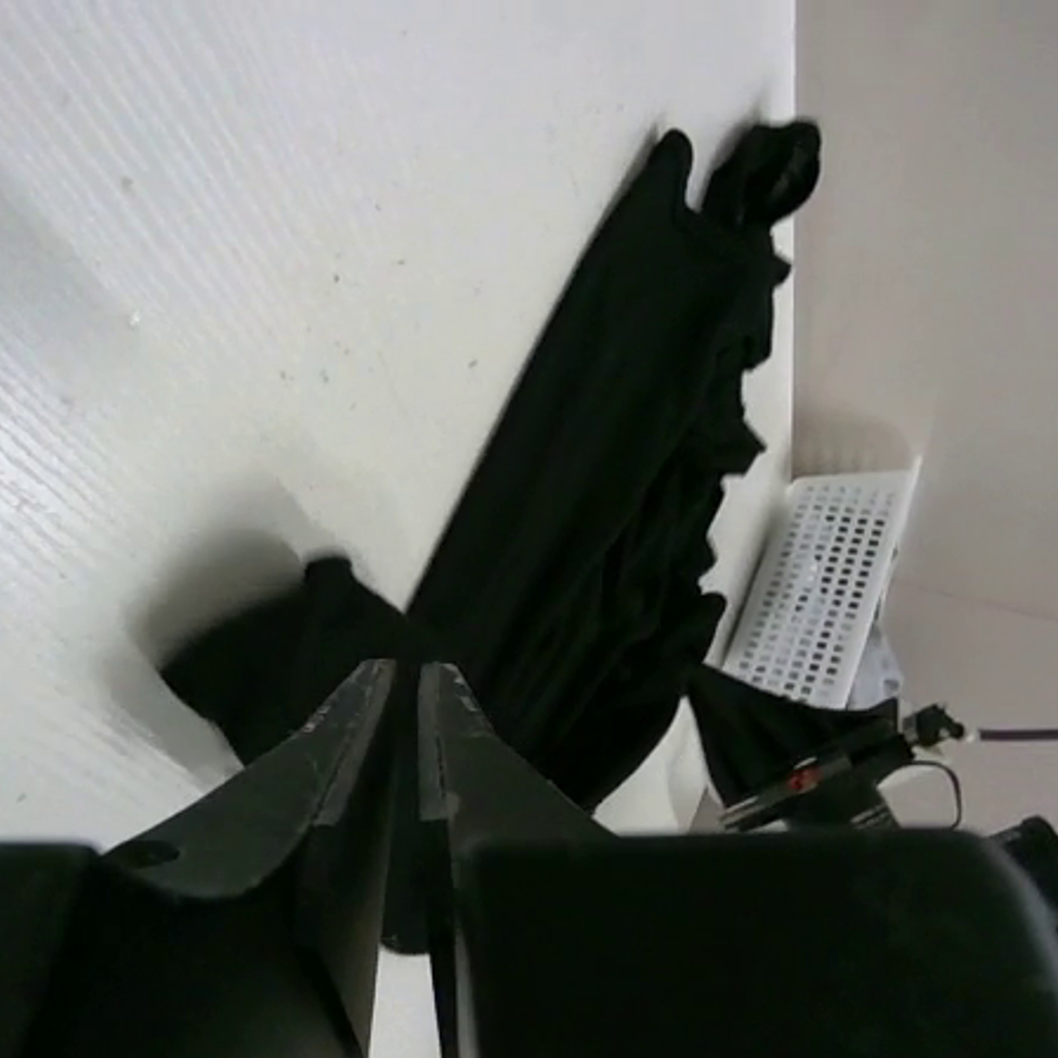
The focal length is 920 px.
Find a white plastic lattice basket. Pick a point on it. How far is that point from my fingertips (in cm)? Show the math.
Where the fingertips would meet: pixel (404, 682), depth ~ 14.9 cm
White plastic lattice basket: pixel (806, 624), depth ~ 77.0 cm
Ahead = object depth - fingertip depth = 77.0 - 14.9 = 62.1 cm
Right of the fingertips ~ 31.7 cm
Down from the fingertips ~ 2.1 cm
Total distance = sqrt(ahead**2 + right**2 + down**2) = sqrt(62.1**2 + 31.7**2 + 2.1**2) = 69.8 cm
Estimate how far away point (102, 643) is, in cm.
19.5
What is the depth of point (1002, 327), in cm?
66.8
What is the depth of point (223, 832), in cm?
8.0
